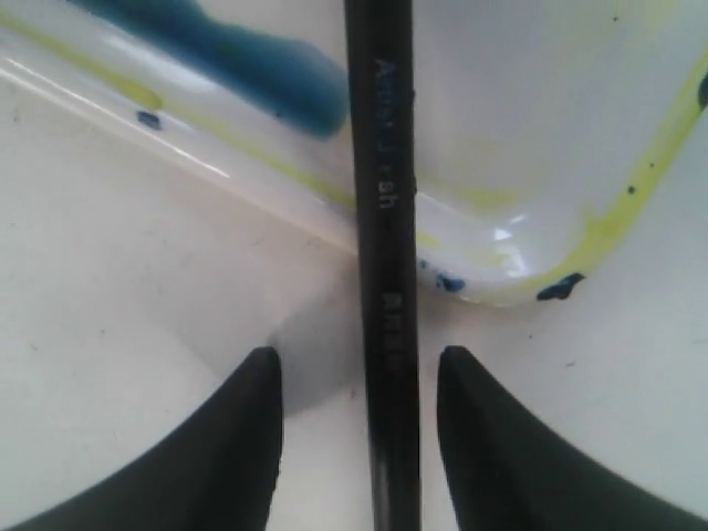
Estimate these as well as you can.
Work out how much the end effector should move sideways and vertically to point at the long thin black brush @ (379, 24). Round it. Reply in plain English. Move 0.00m to the right and 0.07m up.
